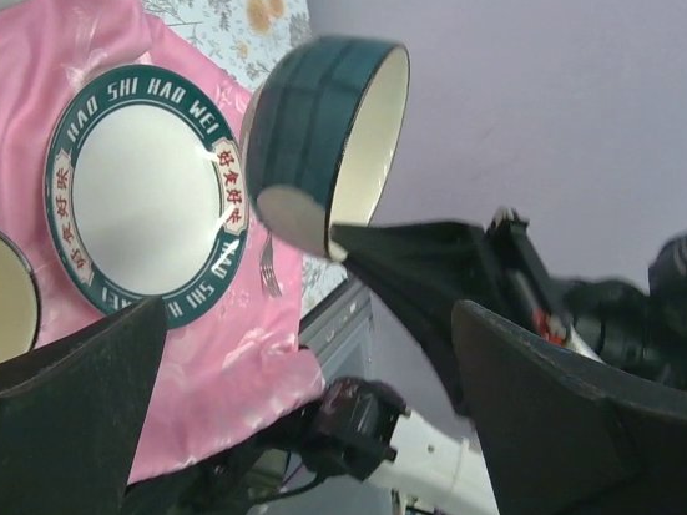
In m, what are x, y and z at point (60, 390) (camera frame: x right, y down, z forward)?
(-0.052, 0.025, 0.086)

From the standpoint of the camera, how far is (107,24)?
311 mm

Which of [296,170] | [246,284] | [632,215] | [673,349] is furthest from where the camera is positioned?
[632,215]

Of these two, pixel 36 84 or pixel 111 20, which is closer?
pixel 36 84

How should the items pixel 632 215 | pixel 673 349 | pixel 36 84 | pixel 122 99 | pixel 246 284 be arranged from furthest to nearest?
1. pixel 632 215
2. pixel 246 284
3. pixel 122 99
4. pixel 36 84
5. pixel 673 349

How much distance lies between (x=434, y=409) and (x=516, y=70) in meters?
0.506

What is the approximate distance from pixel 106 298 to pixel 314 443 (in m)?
0.232

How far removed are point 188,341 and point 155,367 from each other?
0.963 ft

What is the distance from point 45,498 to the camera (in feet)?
0.268

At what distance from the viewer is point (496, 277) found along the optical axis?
0.250 meters

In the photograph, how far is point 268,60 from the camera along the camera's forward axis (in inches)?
20.51

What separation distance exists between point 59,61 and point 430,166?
454 mm

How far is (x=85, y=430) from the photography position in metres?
0.096

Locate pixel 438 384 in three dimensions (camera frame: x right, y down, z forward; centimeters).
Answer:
(14.5, 19.6, 76.5)

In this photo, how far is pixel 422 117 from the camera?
626 millimetres

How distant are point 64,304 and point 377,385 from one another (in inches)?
11.10

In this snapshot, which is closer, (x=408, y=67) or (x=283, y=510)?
(x=408, y=67)

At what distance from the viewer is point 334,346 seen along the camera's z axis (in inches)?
26.67

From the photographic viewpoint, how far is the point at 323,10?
2.042 ft

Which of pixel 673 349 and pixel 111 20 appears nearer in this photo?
pixel 673 349

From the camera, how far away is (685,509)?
0.206 feet

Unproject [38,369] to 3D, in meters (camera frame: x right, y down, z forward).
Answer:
(-0.056, 0.021, 0.086)

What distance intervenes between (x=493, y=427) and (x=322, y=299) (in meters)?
0.534
